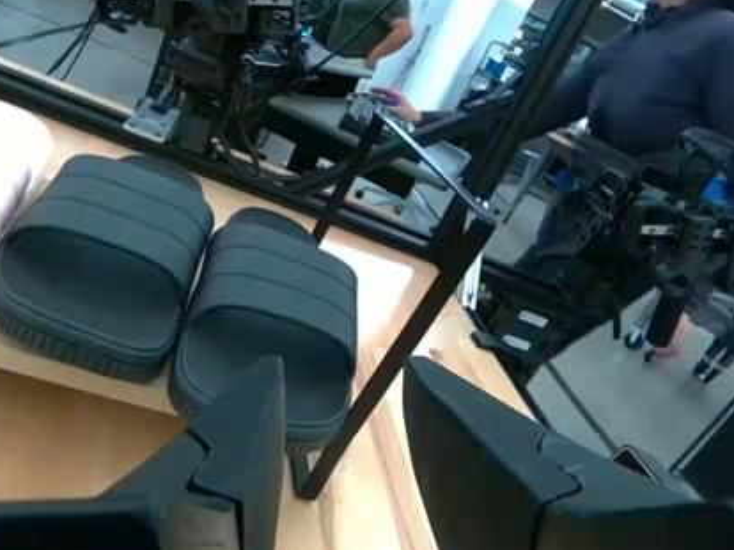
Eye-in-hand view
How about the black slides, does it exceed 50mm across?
yep
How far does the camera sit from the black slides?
The camera is 280mm from the black slides.
